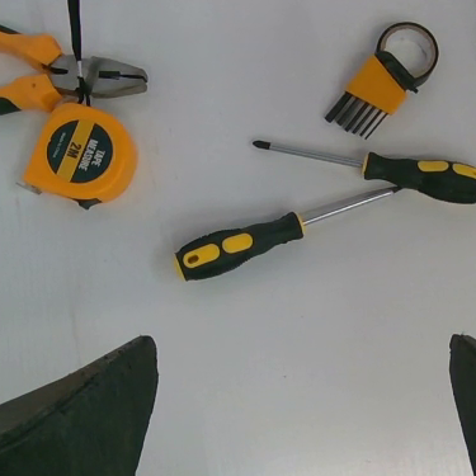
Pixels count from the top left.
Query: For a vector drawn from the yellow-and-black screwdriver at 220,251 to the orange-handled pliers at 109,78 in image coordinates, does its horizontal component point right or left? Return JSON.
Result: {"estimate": "left"}
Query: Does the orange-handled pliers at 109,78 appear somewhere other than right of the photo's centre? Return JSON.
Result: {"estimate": "yes"}
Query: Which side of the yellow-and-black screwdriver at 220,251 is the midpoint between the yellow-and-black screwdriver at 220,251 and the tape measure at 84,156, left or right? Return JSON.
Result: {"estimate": "left"}
